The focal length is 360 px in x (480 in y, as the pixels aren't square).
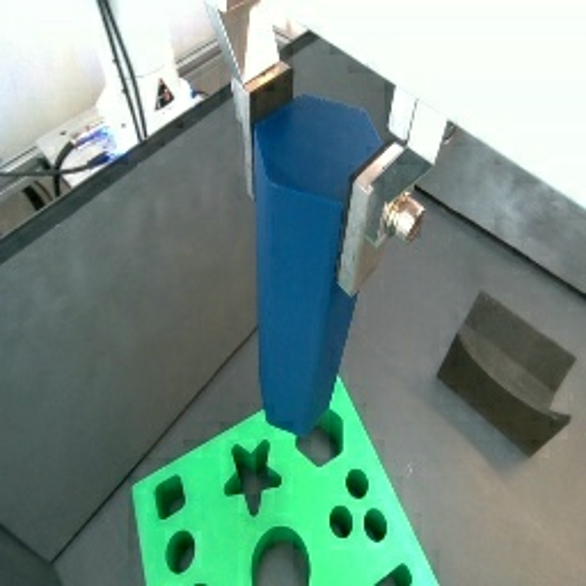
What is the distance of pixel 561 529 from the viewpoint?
0.37m

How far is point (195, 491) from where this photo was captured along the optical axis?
1.142 ft

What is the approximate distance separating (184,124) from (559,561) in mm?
550

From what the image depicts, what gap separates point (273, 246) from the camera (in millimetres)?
139

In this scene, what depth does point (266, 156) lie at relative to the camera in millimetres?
127

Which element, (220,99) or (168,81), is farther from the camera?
(168,81)

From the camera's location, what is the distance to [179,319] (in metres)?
0.43

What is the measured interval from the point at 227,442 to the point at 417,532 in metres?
0.21

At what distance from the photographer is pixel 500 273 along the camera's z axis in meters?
0.54

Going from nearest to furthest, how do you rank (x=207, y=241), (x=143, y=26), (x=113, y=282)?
(x=113, y=282) < (x=207, y=241) < (x=143, y=26)

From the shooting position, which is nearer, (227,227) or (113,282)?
(113,282)

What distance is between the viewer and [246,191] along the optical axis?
1.578ft

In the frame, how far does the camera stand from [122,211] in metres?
0.40

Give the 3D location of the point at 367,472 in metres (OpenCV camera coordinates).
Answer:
(0.080, 0.132, 0.354)

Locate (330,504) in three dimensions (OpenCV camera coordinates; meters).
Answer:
(0.043, 0.150, 0.340)

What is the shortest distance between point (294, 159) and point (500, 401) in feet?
1.25

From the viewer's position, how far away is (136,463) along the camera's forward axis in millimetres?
407

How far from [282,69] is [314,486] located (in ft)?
0.98

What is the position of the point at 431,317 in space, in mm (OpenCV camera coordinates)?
(204, 23, 502)

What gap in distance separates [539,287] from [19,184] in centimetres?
93.4

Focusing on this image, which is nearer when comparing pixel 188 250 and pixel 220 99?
pixel 188 250

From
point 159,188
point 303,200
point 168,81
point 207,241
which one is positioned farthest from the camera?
point 168,81

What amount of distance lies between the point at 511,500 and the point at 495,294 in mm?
223
